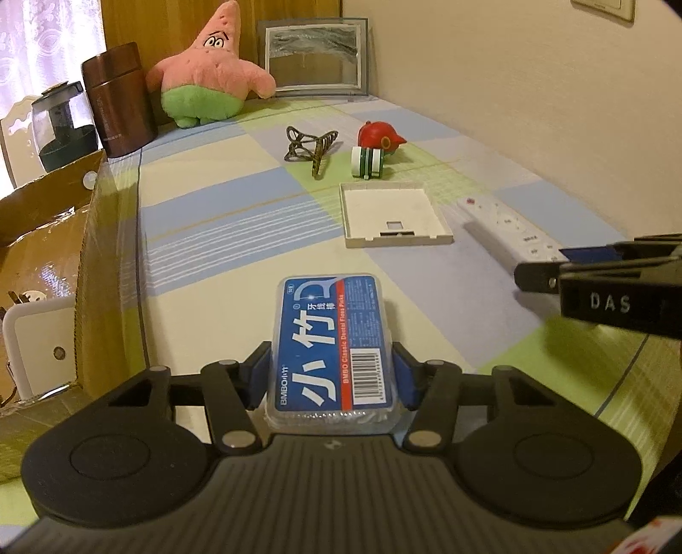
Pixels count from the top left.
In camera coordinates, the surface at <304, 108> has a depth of 522 mm.
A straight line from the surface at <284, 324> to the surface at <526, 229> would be 177 mm long.
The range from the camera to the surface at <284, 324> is 143 mm.
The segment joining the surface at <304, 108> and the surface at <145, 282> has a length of 437 mm.
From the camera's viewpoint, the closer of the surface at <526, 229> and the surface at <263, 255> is the surface at <526, 229>.
